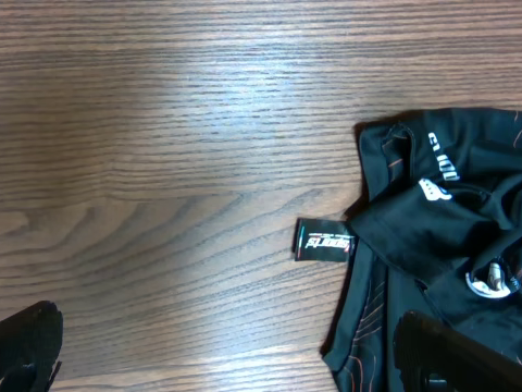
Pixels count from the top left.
<question>Swinging the camera to the right, is the black fabric at (488, 212) lost from view later or earlier than the middle of the current shot?</question>
<answer>Later.</answer>
<question>If this photo were printed on thin paper, held up to a light and viewed from the back, on which side would the black fabric at (488, 212) be: right or left?</question>
<answer>Left.</answer>
